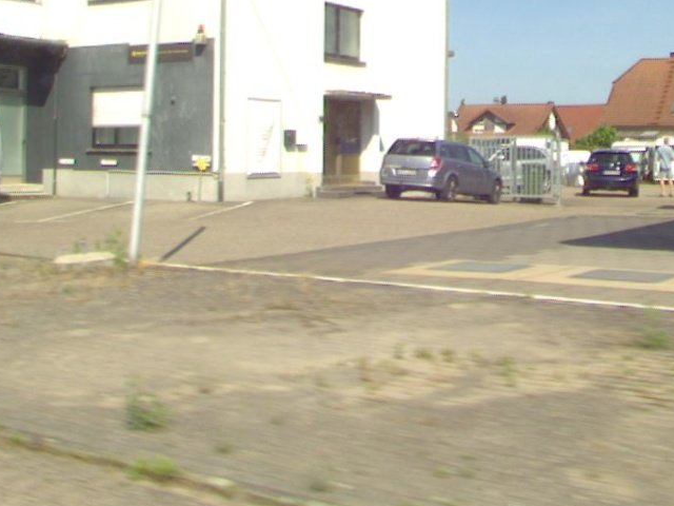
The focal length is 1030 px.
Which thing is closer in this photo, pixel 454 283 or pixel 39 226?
pixel 454 283

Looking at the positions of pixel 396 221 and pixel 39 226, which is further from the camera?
pixel 396 221

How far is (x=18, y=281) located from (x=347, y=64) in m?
17.6

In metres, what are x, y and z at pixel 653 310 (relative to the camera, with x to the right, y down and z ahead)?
(2.20, 0.38, 7.15)

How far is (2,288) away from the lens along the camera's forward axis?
352 inches

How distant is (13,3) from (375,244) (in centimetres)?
1438

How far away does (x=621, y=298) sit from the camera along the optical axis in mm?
8646

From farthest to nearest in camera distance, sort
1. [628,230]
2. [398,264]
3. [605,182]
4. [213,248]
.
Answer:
[605,182]
[628,230]
[213,248]
[398,264]

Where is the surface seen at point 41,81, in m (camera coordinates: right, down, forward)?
(-7.13, -4.00, 25.15)

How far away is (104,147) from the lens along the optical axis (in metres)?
24.2

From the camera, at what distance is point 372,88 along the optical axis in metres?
26.7

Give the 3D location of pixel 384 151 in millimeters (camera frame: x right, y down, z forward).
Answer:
(1314, -2650, 27699)

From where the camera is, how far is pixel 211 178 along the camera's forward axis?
73.5 feet

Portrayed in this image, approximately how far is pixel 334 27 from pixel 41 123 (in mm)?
7475

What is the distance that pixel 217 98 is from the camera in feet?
72.7

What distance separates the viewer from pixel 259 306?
7.63 meters

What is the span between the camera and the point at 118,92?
78.7 ft

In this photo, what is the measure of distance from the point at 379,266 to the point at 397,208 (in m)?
10.1

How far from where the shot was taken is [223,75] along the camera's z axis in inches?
871

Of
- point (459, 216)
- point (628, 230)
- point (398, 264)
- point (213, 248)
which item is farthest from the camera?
point (459, 216)

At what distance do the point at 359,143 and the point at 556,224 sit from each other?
31.3 feet

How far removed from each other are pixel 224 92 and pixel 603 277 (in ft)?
45.1

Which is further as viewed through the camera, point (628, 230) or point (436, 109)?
point (436, 109)
